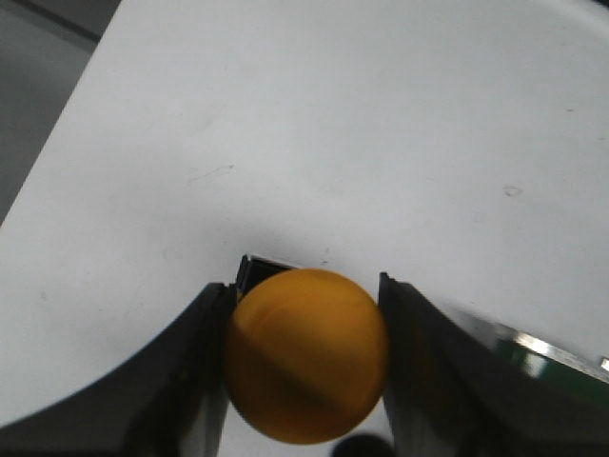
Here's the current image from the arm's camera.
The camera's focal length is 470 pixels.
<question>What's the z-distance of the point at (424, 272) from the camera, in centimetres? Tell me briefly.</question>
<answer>Looks like 24.8 centimeters.</answer>
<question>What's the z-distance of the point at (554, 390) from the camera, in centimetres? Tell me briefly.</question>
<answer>Looks like 7.2 centimeters.</answer>
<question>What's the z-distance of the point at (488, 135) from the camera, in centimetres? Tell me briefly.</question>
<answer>Looks like 25.6 centimeters.</answer>
